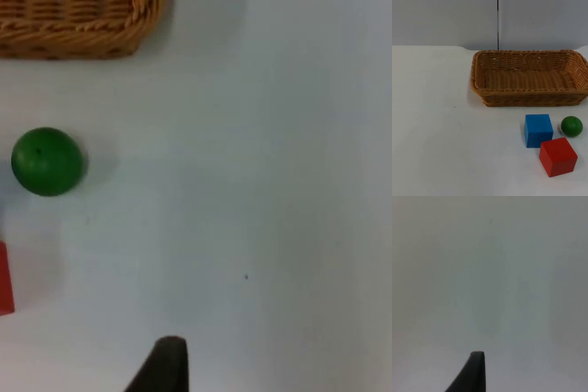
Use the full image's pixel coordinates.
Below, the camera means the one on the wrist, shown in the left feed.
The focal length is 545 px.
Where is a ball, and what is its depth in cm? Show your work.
Pixel: (48, 161)
Endpoints: (21, 136), (73, 188)
Apparent size = √((73 - 21)² + (188 - 136)²) = 74 px
Physical size ≈ 4.5 cm
Depth = focal length · physical size / apparent size = 545 · 4.5 / 74 = 33.1 cm
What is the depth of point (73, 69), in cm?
39.9
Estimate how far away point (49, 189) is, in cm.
35.0
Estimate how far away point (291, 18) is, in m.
0.402
